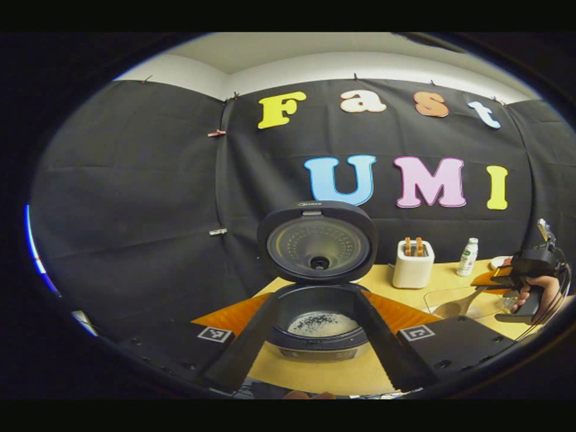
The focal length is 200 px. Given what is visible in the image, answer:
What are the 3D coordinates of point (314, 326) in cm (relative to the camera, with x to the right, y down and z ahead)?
(5.1, 29.1, 37.5)

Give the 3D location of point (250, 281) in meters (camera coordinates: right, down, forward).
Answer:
(-0.243, 0.458, 1.112)

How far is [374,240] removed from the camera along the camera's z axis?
33.6 centimetres

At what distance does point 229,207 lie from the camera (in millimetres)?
1058

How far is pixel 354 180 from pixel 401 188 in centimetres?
21.8

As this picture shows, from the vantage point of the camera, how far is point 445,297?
404 mm

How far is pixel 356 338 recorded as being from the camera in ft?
0.769

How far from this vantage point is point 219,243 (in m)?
1.080

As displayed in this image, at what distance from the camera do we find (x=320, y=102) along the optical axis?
31.19 inches

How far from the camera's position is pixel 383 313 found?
0.314 feet

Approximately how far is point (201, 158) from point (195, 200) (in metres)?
0.271

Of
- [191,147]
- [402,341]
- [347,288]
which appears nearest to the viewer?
[402,341]

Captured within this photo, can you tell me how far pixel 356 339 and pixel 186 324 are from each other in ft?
0.898

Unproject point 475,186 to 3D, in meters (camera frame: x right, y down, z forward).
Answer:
(0.851, -0.161, 0.551)

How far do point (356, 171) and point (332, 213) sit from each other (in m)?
0.564

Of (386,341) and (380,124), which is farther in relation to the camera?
(380,124)

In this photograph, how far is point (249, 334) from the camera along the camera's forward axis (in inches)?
3.36

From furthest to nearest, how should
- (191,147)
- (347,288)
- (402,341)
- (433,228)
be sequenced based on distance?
(191,147), (433,228), (347,288), (402,341)

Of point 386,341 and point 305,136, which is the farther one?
point 305,136

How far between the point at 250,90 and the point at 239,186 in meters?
0.709

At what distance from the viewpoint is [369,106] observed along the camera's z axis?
0.718 m

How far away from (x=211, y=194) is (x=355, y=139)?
2.720ft

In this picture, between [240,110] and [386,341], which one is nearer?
[386,341]
